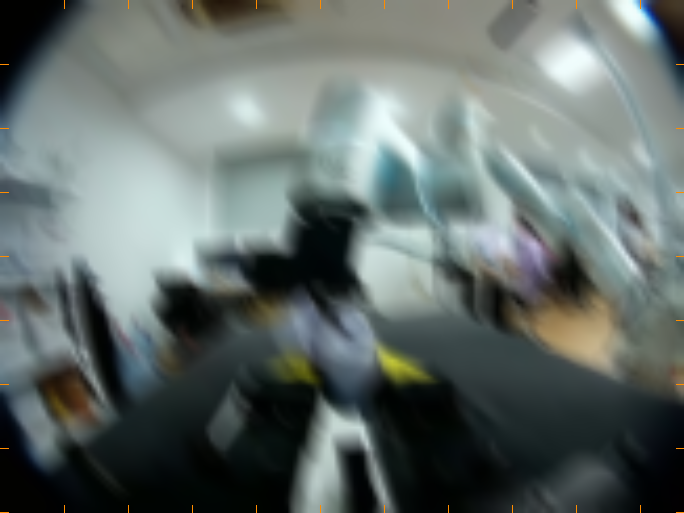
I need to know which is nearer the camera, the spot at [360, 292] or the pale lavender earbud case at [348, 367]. pale lavender earbud case at [348, 367]
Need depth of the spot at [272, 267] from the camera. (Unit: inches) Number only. 8.9
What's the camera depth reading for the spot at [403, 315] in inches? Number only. 26.0
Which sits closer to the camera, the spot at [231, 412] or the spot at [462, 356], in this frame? spot at [231, 412]
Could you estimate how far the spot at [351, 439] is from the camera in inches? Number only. 7.0
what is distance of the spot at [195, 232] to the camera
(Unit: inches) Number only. 106.9
